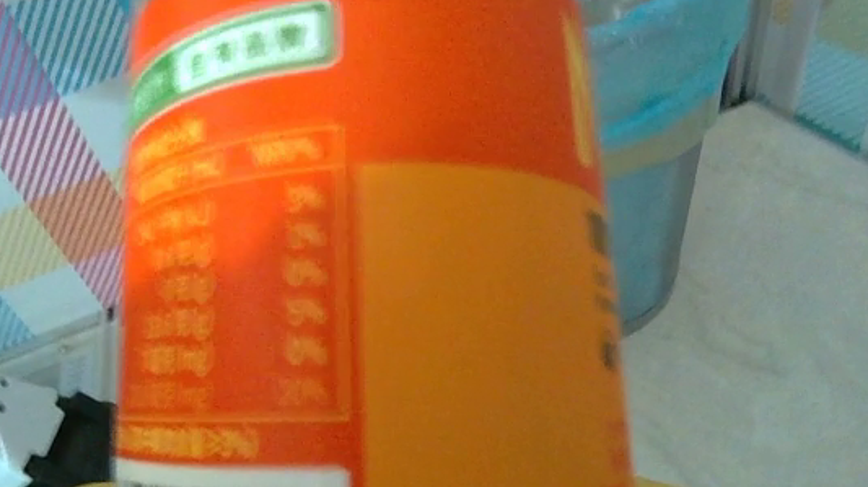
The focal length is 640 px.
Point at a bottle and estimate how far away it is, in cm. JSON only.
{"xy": [375, 463], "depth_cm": 6.2}
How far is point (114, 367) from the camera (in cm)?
67.7
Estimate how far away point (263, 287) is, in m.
0.07
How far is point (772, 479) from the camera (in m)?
0.43
